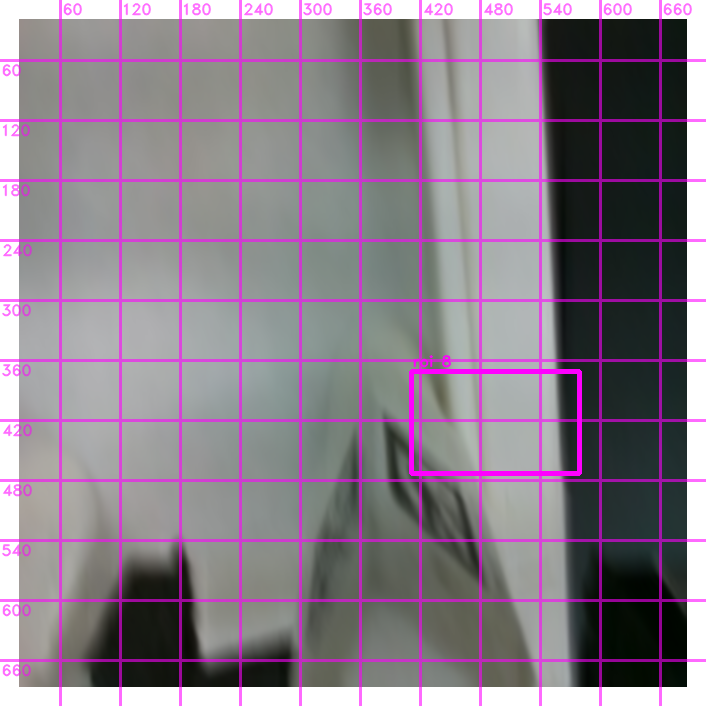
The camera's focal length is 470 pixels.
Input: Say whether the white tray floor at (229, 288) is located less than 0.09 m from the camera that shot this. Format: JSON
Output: {"value": false}
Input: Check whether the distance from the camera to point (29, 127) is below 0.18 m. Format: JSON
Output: {"value": true}
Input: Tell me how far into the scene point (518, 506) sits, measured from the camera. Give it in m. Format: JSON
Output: {"value_m": 0.131}
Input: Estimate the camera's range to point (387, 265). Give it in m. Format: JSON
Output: {"value_m": 0.147}
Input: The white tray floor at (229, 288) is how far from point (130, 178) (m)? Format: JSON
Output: {"value_m": 0.034}
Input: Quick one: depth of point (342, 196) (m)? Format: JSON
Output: {"value_m": 0.143}
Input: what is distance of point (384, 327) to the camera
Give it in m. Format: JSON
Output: {"value_m": 0.148}
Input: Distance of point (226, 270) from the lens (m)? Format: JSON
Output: {"value_m": 0.147}
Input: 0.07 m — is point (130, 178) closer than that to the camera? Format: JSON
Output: {"value": false}
